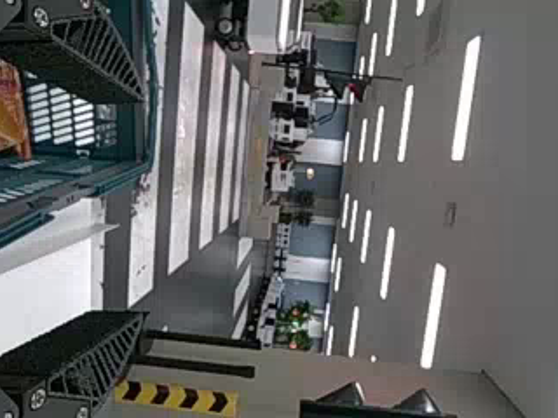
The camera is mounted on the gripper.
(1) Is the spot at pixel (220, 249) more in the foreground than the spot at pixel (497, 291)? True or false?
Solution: false
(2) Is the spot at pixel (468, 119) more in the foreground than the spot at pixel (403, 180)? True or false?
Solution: true
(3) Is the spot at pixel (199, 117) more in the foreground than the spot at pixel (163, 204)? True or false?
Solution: false
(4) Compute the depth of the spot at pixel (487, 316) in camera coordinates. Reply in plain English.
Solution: Depth: 10.0 feet.
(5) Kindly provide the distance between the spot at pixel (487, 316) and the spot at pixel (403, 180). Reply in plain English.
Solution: Somewhere around 10.8 feet.
